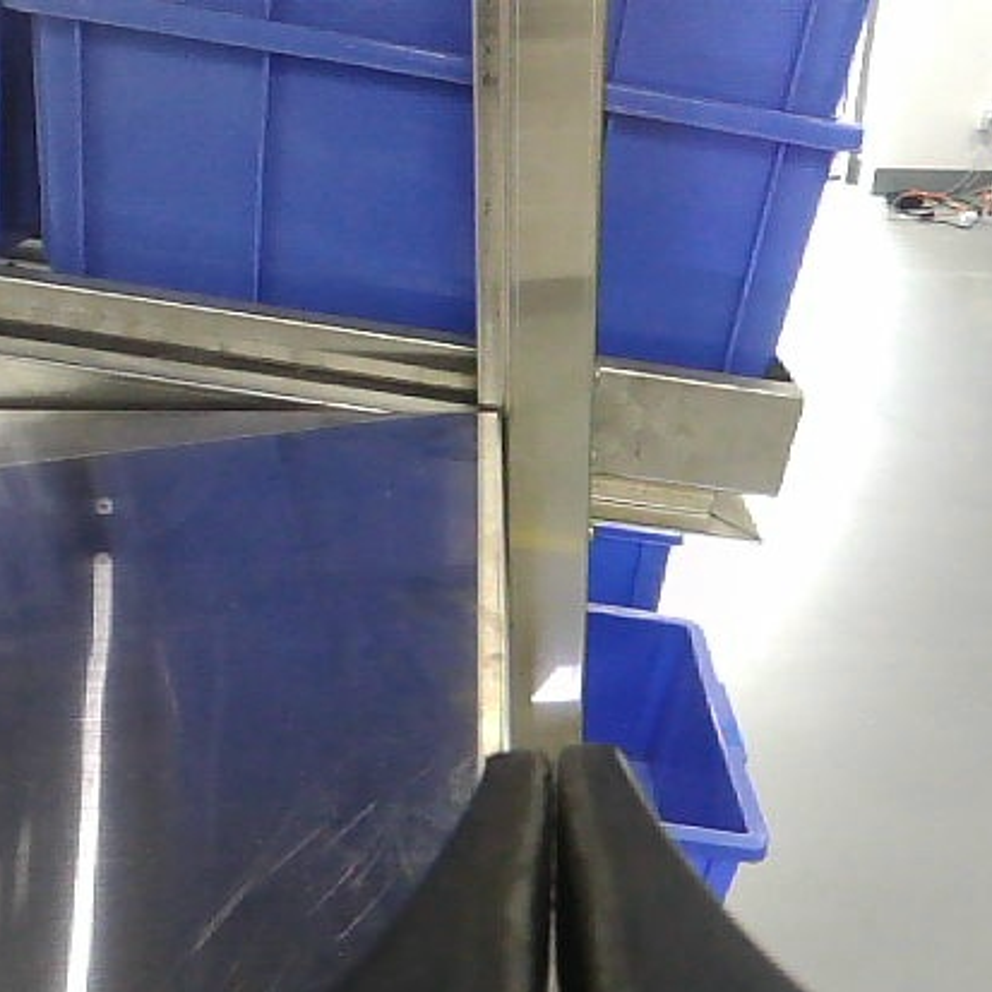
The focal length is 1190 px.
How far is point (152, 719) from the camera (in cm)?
39.1
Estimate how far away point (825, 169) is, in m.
0.696
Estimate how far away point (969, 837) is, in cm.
153.5
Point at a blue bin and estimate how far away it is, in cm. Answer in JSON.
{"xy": [654, 702], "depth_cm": 129.6}
